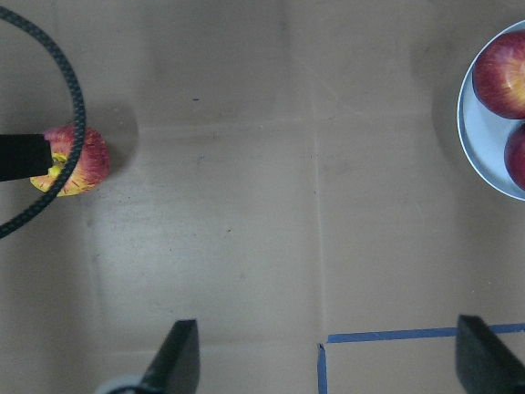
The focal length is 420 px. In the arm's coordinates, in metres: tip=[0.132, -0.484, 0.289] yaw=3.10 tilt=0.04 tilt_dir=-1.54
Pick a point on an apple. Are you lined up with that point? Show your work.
Apple: at (521, 72)
Spot straight below the gripper: (308, 214)
Gap right in the picture ≈ 0.182 m
Gap up in the picture ≈ 0.131 m
Picture right, in the arm's axes = (cos(yaw), sin(yaw)) = (cos(3.10), sin(3.10)) = (-0.999, 0.042)
Picture up, in the arm's axes = (-sin(yaw), cos(yaw)) = (-0.042, -0.999)
Move = gap right × picture right + gap up × picture up = 0.182 × (-0.999, 0.042) + 0.131 × (-0.042, -0.999) = (-0.187, -0.123) m
Target = tip + move = (0.132, -0.484) + (-0.187, -0.123) = (-0.055, -0.607) m
Length of the move = √((-0.187)² + (-0.123)²) = 0.224 m
Lined up (within 0.02 m)? 0.224 ≥ 0.02, so no
